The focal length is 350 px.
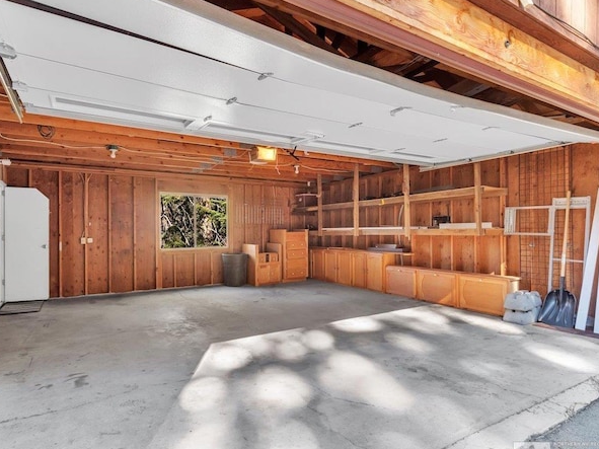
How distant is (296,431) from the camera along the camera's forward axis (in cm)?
211

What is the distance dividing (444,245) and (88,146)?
6038 mm

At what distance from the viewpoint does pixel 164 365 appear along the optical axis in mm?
3172

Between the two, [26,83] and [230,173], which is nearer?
[26,83]

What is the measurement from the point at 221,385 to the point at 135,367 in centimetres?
97

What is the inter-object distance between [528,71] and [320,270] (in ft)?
23.0

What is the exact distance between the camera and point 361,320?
4695 millimetres

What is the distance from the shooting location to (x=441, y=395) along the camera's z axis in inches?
101

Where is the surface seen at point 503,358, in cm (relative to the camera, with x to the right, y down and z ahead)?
(194, 128, 332)

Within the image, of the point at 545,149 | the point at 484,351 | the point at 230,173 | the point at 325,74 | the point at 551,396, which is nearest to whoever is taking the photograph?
the point at 325,74

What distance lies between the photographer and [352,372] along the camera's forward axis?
298cm

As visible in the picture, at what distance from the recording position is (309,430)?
6.95 ft

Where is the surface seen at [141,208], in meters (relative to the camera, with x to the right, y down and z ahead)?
(-3.35, -0.34, 7.28)

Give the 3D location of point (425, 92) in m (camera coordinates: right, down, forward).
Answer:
(0.82, -0.86, 2.28)

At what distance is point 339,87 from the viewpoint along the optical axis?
2151 millimetres

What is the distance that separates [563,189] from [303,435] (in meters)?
4.76

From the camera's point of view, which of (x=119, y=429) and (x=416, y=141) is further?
(x=416, y=141)

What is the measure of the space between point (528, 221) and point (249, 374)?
14.8 feet

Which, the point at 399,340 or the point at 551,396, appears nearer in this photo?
the point at 551,396

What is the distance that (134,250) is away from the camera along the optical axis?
7160 millimetres

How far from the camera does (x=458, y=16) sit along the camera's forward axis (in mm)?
1653

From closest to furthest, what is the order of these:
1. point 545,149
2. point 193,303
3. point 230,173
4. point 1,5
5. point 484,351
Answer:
point 1,5
point 484,351
point 545,149
point 193,303
point 230,173

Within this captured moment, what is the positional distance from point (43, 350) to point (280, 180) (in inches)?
241
